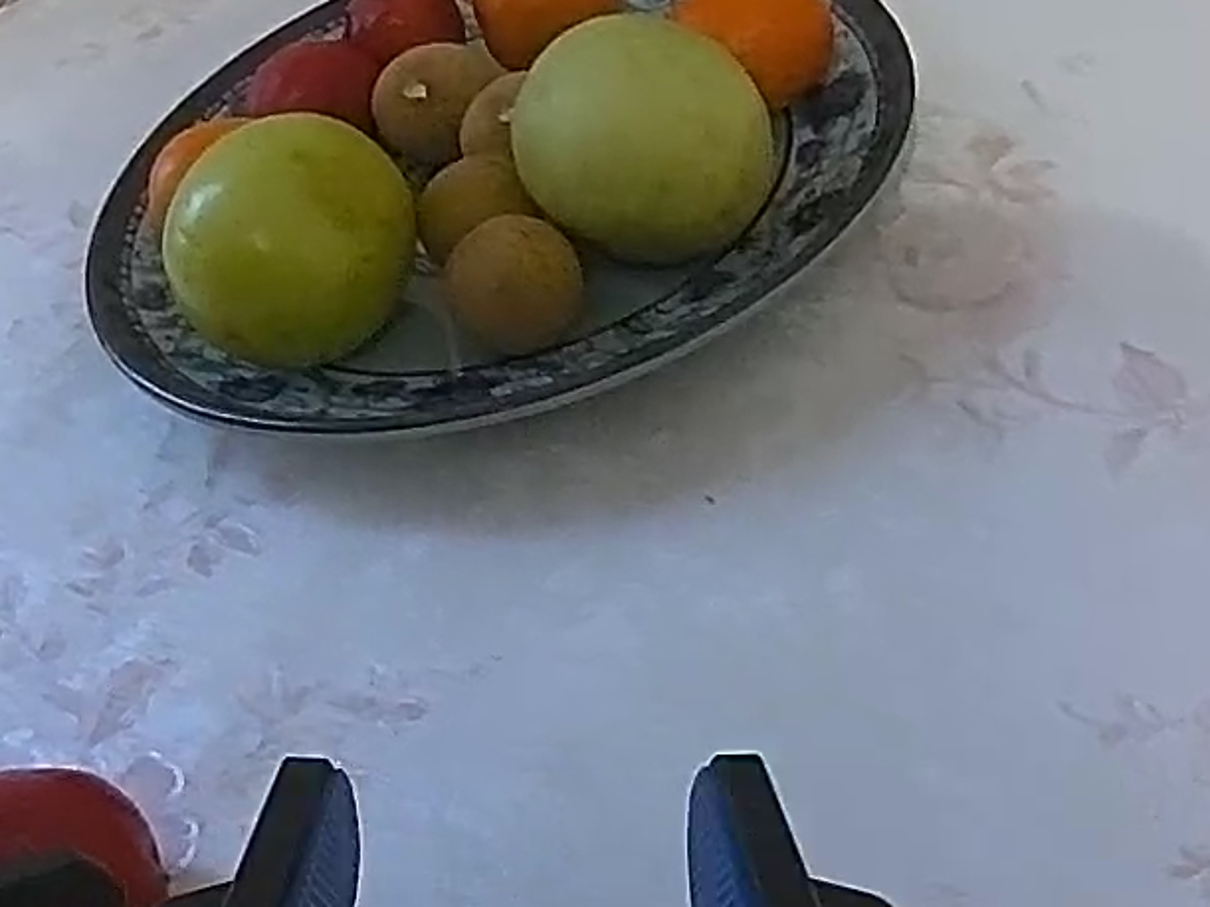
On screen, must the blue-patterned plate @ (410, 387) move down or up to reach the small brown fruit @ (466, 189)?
Up
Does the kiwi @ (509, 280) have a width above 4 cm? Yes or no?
No
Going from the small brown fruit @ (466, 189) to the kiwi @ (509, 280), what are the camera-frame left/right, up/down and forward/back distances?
0.8 cm right, 1.9 cm down, 1.6 cm back
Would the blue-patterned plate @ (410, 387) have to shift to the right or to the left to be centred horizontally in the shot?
Right
